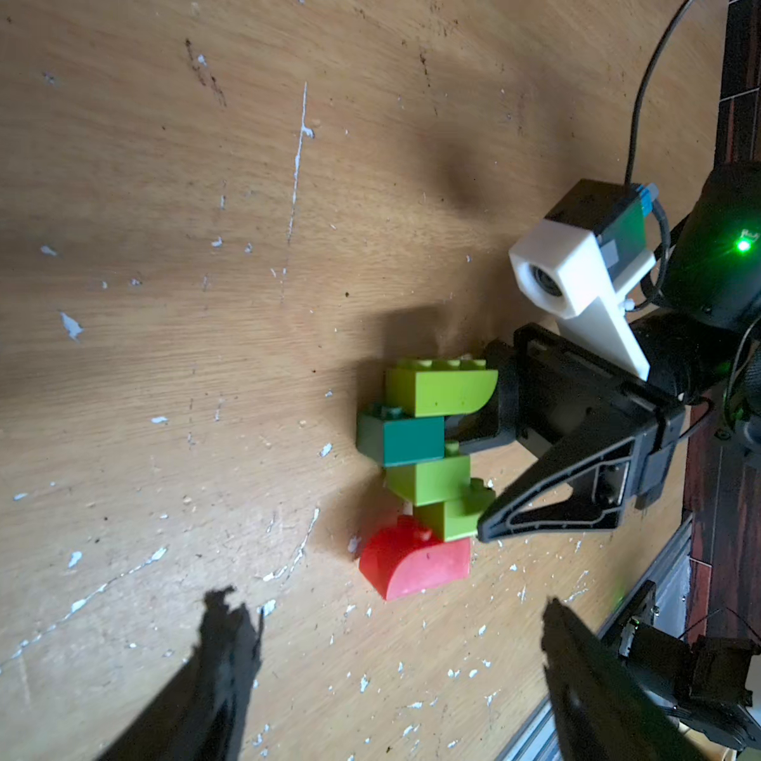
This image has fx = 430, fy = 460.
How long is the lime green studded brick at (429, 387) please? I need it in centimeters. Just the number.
6

